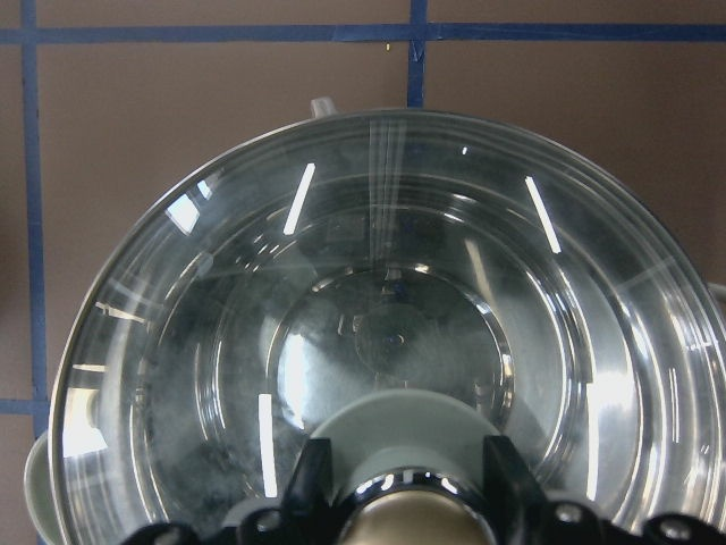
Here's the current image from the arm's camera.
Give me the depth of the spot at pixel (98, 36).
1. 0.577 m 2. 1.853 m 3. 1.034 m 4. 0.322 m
4
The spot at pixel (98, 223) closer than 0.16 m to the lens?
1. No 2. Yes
1
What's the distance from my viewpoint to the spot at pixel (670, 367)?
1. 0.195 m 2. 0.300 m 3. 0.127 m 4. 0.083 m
1
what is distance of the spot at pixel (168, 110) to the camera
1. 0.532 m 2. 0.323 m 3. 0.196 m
2
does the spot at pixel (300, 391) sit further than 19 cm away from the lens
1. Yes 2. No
1
